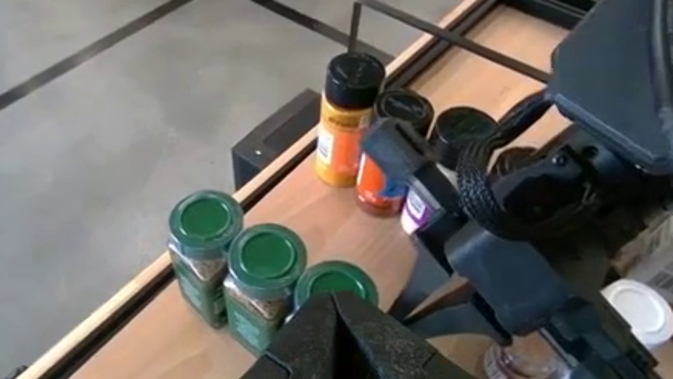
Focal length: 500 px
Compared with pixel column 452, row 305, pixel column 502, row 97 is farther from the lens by 36.7 cm.
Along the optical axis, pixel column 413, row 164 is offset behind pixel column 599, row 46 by 8.4 cm.
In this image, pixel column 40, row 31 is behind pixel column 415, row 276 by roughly 173.9 cm.
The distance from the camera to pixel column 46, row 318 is 122.0 cm.
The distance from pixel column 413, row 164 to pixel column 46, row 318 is 130.6 cm.
